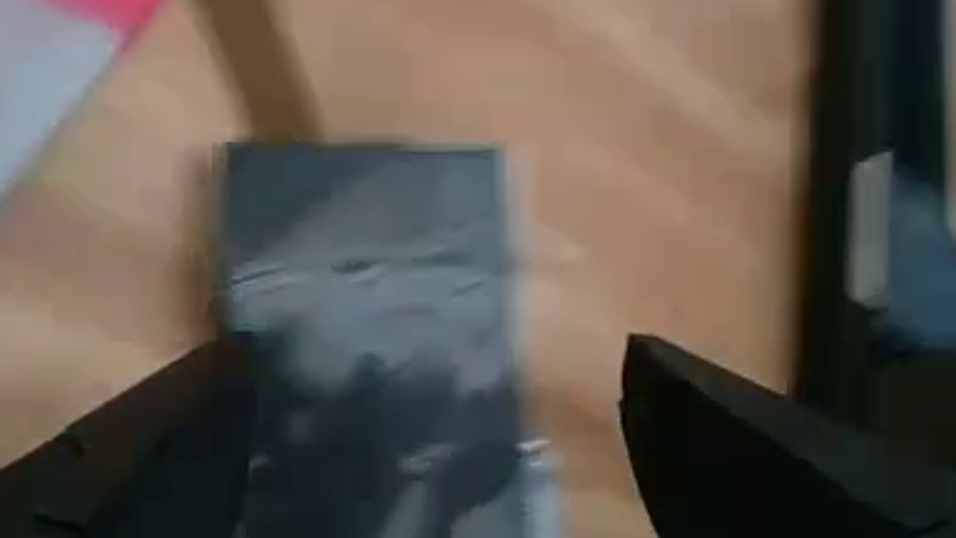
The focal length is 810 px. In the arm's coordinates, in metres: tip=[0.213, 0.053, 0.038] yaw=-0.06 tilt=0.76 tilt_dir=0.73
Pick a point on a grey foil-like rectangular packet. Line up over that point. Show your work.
Grey foil-like rectangular packet: pixel (372, 357)
Where the gripper would land: (296, 360)
Offset right in the picture ≈ 0.014 m
Offset up in the picture ≈ 0.001 m
Picture right, in the arm's axes = (cos(yaw), sin(yaw)) = (cos(-0.06), sin(-0.06)) = (0.998, -0.060)
Picture up, in the arm's axes = (-sin(yaw), cos(yaw)) = (0.060, 0.998)
Move = offset right · picture right + offset up · picture up = 0.014 · (0.998, -0.060) + 0.001 · (0.060, 0.998) = (0.014, 0.000) m
Goal = tip + move = (0.213, 0.053) + (0.014, 0.000) = (0.227, 0.053) m
Distance to move = √(0.014² + 0.000²) = 0.014 m
Lined up before the move (within 0.02 m)? 0.014 < 0.02, so yes
